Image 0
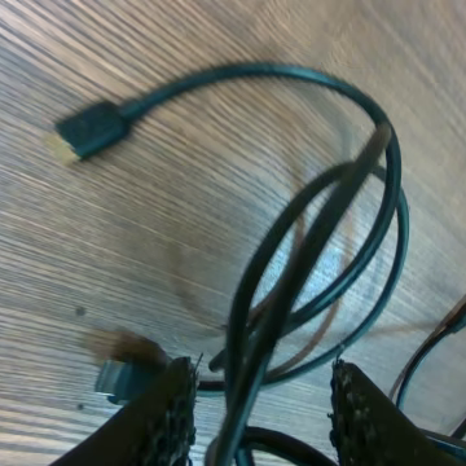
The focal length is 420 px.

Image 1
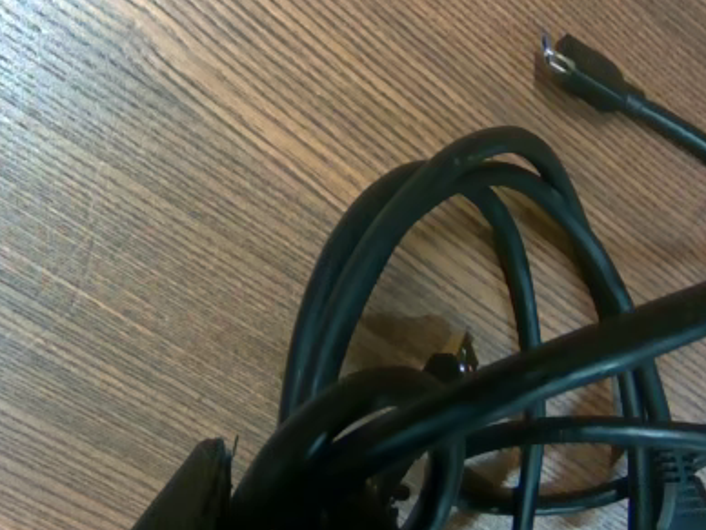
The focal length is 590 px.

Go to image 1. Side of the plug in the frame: right.
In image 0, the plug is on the left.
